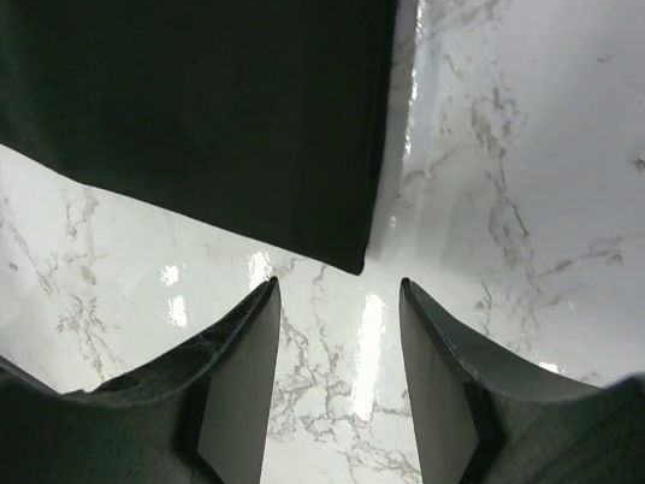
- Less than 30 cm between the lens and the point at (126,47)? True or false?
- true
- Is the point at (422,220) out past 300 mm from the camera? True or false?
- false
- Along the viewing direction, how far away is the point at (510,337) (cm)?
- The point at (510,337) has a depth from the camera of 15.8 cm.
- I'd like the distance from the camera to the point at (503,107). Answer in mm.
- The point at (503,107) appears at a camera distance of 125 mm.
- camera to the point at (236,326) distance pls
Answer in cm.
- The point at (236,326) appears at a camera distance of 10.7 cm.
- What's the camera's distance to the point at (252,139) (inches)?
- Seen from the camera, the point at (252,139) lies at a depth of 6.6 in.
